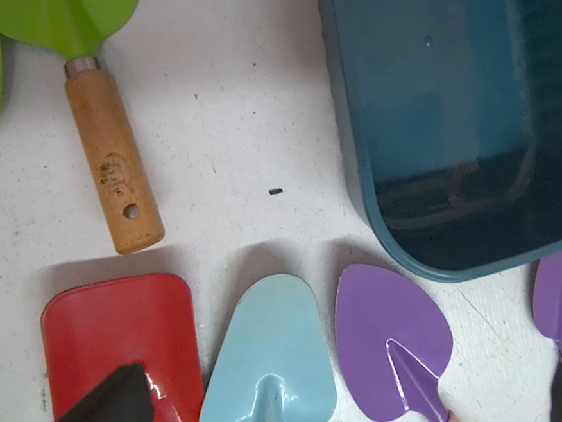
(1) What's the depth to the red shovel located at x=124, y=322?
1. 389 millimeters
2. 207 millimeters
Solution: 2
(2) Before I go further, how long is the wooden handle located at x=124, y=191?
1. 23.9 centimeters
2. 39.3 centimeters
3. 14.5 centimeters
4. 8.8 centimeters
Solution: 4
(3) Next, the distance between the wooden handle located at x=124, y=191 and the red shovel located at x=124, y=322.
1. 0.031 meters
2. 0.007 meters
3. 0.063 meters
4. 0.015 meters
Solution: 3
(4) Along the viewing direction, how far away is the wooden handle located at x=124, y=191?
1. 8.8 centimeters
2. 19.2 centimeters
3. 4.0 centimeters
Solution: 2
